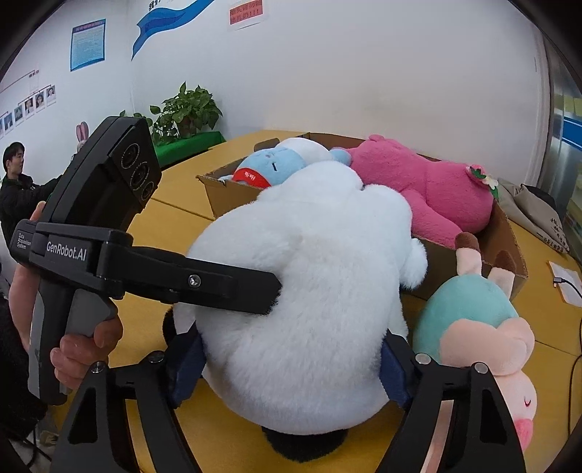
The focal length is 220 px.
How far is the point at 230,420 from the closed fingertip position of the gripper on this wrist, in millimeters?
108

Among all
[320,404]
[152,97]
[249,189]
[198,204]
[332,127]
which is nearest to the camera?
[320,404]

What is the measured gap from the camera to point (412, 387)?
0.06 meters

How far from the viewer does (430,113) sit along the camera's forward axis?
60.6 centimetres

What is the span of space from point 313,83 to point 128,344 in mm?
1070

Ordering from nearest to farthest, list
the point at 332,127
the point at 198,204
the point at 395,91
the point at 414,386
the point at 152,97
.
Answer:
the point at 414,386
the point at 198,204
the point at 395,91
the point at 332,127
the point at 152,97

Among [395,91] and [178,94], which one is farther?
[178,94]

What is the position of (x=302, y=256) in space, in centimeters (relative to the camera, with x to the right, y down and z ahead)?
(0.7, 0.2, 10.4)

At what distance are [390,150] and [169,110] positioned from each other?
1.32m

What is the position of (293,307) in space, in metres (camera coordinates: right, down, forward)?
(0.002, 0.024, 0.096)

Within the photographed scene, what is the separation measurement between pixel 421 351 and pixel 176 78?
1850 millimetres

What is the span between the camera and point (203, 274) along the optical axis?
77 mm

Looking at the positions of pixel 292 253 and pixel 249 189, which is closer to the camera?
pixel 292 253

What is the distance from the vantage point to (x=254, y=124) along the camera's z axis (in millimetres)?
1071

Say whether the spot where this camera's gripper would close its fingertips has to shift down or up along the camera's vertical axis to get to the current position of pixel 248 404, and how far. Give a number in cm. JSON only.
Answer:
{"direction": "down", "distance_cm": 3.9}

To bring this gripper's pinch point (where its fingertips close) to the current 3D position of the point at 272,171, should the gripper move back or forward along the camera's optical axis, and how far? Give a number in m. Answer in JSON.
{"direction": "forward", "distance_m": 0.152}

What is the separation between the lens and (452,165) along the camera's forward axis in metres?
0.26

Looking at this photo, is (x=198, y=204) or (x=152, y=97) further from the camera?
(x=152, y=97)

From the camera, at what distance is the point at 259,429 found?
0.13 metres

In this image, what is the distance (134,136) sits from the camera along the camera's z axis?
103 mm

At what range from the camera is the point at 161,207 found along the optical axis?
424mm

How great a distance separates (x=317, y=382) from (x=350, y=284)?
0.154 feet

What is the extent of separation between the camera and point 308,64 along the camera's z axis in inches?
28.49

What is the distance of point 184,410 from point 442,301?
8.72 inches

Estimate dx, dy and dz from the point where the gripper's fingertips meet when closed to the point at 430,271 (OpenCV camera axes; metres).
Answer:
(0.139, -0.017, 0.059)

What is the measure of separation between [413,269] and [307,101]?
99.3cm

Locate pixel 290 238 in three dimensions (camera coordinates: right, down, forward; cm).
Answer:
(0.1, -0.7, 10.6)
